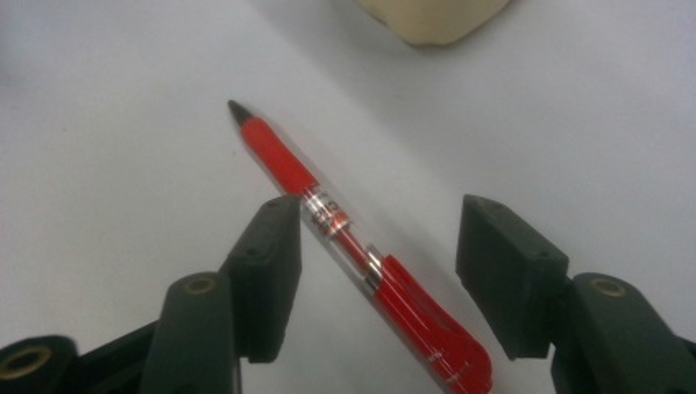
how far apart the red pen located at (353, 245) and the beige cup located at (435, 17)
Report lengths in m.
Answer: About 0.090 meters
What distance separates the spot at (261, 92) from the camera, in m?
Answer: About 0.158 meters
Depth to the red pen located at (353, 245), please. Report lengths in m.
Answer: About 0.123 meters
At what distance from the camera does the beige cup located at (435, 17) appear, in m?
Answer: About 0.133 meters
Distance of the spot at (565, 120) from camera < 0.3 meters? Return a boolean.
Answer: True
